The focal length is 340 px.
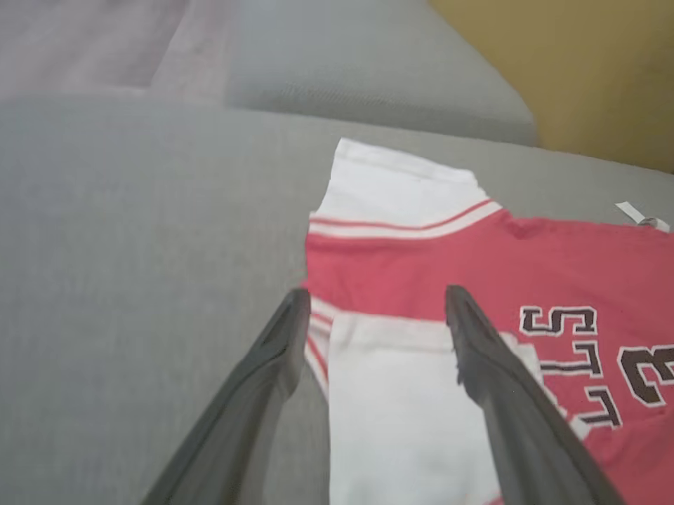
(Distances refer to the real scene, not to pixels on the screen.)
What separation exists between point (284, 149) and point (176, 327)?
0.186 metres

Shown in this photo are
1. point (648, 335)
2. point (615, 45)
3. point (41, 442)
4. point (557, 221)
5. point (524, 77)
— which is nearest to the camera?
point (41, 442)

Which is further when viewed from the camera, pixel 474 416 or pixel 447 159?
pixel 447 159

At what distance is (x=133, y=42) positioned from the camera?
4.163 feet

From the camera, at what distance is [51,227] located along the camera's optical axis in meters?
0.222

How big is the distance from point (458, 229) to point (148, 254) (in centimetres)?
21.3

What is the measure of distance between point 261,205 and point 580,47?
2.281 ft

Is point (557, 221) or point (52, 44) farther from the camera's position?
point (52, 44)

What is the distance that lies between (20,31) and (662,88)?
177.5 centimetres

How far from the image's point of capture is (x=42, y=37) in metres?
1.187

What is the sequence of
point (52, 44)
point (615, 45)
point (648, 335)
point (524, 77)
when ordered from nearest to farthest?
point (648, 335)
point (615, 45)
point (524, 77)
point (52, 44)

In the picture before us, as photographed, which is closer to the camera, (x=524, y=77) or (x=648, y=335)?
(x=648, y=335)

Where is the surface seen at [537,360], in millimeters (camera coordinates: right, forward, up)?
(125, 198, -68)

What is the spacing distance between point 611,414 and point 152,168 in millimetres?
356

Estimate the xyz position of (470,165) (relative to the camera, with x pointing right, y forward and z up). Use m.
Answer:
(0.141, 0.353, 0.092)

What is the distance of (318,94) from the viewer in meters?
0.519

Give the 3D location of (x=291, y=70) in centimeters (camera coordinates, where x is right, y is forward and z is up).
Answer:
(-6.6, 52.3, 26.8)

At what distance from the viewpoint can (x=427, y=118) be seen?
1.828 ft

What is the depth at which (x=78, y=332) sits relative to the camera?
7.06 inches

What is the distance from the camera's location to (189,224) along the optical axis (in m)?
0.236

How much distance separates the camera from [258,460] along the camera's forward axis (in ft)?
0.219

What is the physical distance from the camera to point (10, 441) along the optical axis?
0.478ft

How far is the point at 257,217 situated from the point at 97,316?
0.356 feet
